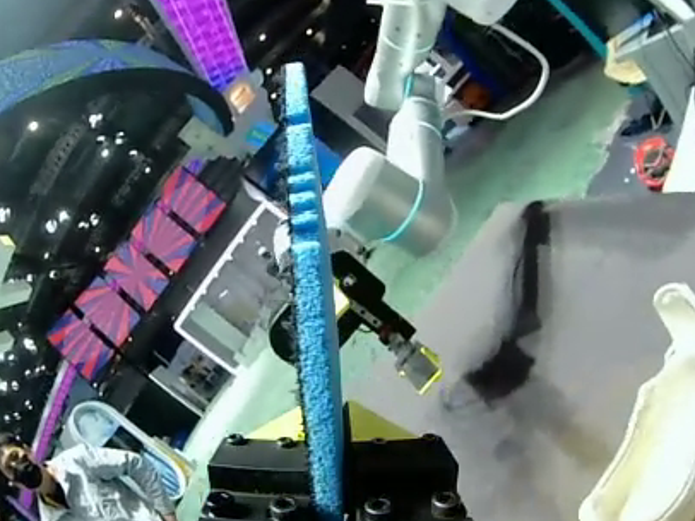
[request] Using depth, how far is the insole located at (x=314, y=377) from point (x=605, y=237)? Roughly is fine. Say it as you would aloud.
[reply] sixty-one centimetres
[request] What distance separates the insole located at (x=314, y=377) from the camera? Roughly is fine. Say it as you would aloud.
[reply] seven centimetres
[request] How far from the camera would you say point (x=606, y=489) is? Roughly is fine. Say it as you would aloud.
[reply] eighteen centimetres
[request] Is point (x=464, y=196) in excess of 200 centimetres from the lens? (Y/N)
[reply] Y
